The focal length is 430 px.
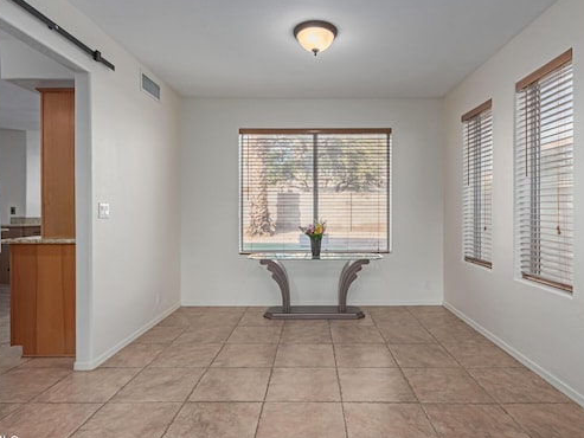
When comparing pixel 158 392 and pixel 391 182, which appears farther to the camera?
pixel 391 182

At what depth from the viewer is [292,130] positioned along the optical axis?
18.1ft

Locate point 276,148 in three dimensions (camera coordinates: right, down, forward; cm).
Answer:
(-19, -90, 556)

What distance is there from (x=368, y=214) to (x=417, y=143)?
1.09 m

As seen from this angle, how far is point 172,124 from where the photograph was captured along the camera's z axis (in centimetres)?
522

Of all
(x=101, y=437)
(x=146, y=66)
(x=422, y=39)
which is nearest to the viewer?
(x=101, y=437)

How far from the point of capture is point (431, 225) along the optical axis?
18.0ft

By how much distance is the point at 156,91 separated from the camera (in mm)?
4662

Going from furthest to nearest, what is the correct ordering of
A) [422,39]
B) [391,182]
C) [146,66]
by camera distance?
[391,182], [146,66], [422,39]

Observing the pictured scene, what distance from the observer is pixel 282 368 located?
3355 mm

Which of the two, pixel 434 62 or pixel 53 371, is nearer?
pixel 53 371

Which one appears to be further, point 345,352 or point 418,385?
point 345,352

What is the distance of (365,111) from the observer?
5.47 m

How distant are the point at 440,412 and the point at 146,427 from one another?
67.0 inches

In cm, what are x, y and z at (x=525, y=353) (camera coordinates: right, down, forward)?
(182, 105, 331)

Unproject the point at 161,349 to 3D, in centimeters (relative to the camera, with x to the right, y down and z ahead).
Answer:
(-114, 115, 390)

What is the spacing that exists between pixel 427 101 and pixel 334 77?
150 cm

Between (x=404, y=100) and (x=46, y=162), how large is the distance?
13.2 ft

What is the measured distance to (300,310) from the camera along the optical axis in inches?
202

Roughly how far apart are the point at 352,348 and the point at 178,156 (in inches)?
126

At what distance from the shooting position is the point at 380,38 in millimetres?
3569

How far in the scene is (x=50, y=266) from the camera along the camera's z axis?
366cm

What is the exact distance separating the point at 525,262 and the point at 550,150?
3.01 feet
